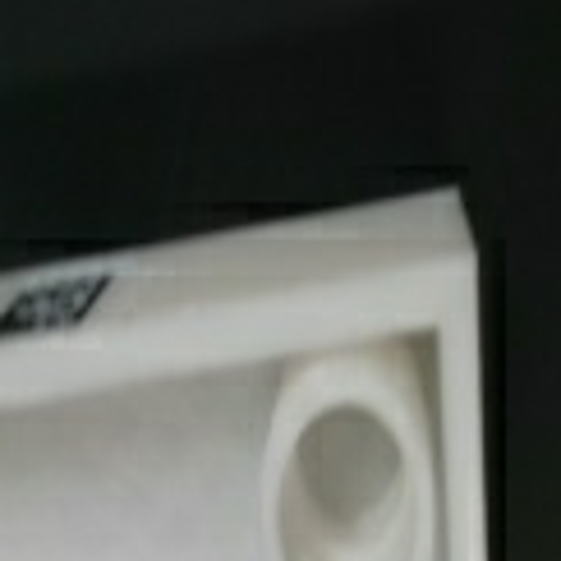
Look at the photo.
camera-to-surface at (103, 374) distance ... 5.2 inches
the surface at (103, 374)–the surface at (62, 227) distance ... 1.4 inches
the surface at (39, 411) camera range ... 6.5 inches
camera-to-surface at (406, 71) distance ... 5.7 inches
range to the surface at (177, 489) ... 6.5 inches
